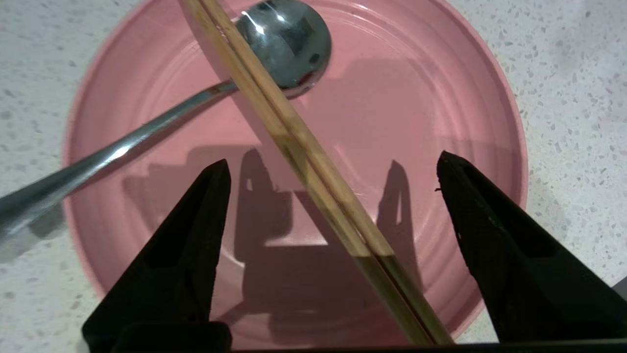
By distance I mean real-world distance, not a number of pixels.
The distance separating point x=299, y=18 and point x=240, y=306 is roughly 14.0 cm.
Point x=398, y=94 lies at a distance from point x=466, y=335 of about 12.3 cm.
The camera is separated from point x=267, y=181 by 16.1 cm.
Subtracting the depth of point x=78, y=151 from that of point x=398, y=94 gives 3.0 cm.
A straight line from point x=78, y=151 to point x=468, y=205 would be 15.3 cm long.
From the look of it, point x=240, y=306 is 14.9 cm from the camera.
The distance from the camera to point x=468, y=205 is 9.5 cm.
Looking through the camera, point x=299, y=18 is about 15.4 cm away.
